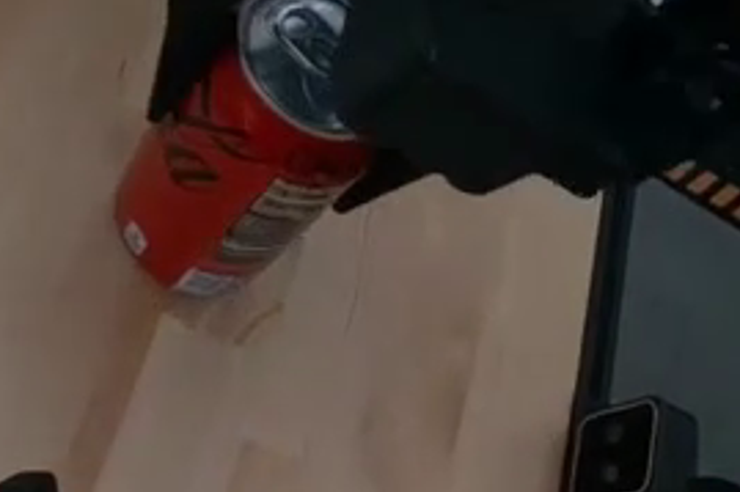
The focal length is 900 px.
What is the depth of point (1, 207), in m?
0.333
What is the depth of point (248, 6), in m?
0.244
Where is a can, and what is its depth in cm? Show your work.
Pixel: (248, 160)
Edges: (193, 91), (338, 197)
Size in pixels = √((338 − 193)² + (197 − 91)²) = 180 px
Actual size ≈ 5.2 cm
Distance = focal length × actual size / size in pixels = 900 × 5.2 / 180 = 26.0 cm
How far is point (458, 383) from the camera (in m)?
0.396
